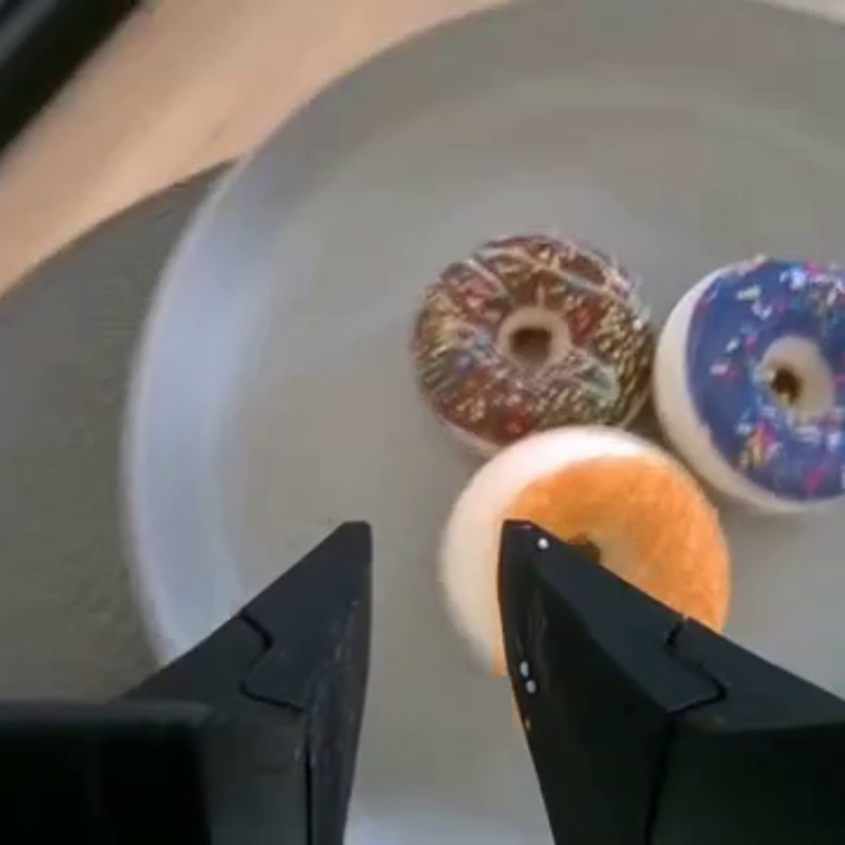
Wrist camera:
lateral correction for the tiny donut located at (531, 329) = Right.
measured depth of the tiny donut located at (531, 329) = 14.9cm.
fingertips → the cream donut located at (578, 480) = 3.1cm.
